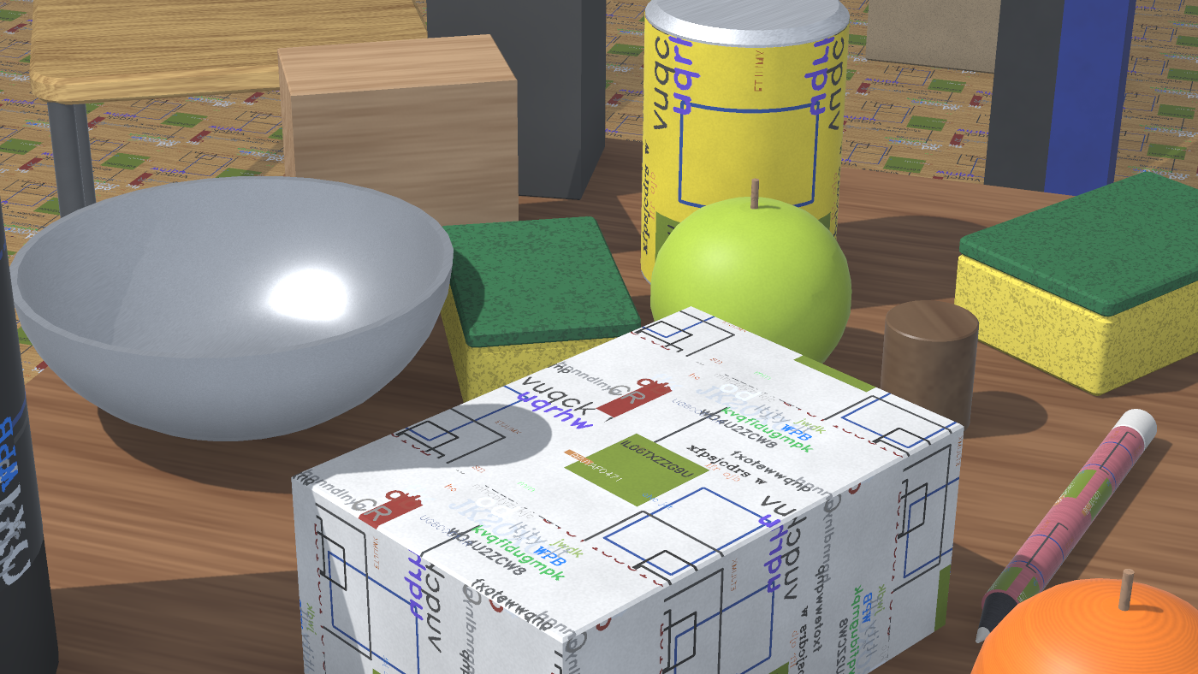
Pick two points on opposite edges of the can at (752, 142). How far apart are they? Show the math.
True size ≈ 7.2 cm
Endpoints: (642, 140), (841, 144)
Apparent size = √((841 - 642)² + (144 - 140)²) = 199 px
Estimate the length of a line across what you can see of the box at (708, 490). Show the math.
True size ≈ 18.1 cm
Endpoints: (292, 490), (957, 490)
Apparent size = 957 - 292 = 665 px
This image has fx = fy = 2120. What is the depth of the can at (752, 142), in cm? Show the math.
Depth = focal length × true size / apparent size = 2120 × 7.2 / 199 = 76.7 cm
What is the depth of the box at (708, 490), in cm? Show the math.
Depth = focal length × true size / apparent size = 2120 × 18.1 / 665 = 57.7 cm
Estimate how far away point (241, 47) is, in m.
2.330
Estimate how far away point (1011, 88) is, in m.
3.004
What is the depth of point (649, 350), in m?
0.612
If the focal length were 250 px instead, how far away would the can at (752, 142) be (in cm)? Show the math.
Depth = focal length × true size / apparent size = 250 × 7.2 / 199 = 9.0 cm
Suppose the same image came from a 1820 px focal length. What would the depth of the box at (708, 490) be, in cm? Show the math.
Depth = focal length × true size / apparent size = 1820 × 18.1 / 665 = 49.5 cm
